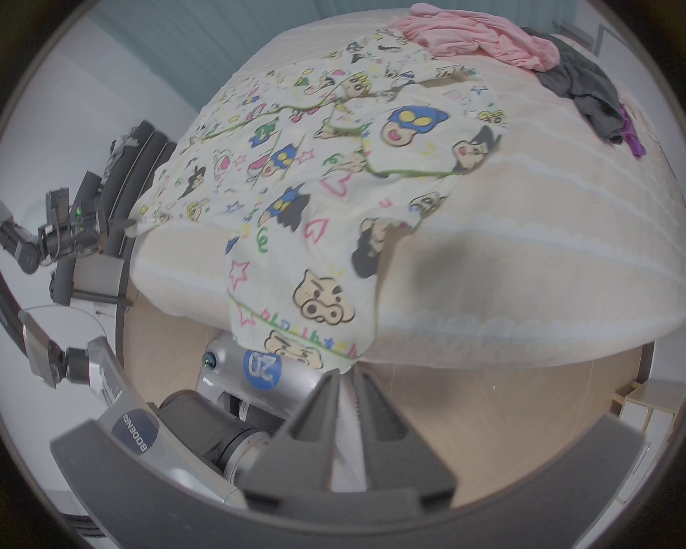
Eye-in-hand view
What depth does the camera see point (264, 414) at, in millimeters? 353mm
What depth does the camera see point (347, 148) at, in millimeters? 161mm
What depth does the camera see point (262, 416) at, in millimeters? 353mm
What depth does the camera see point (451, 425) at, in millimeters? 394mm
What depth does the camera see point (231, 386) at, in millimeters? 347mm
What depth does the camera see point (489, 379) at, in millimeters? 408mm
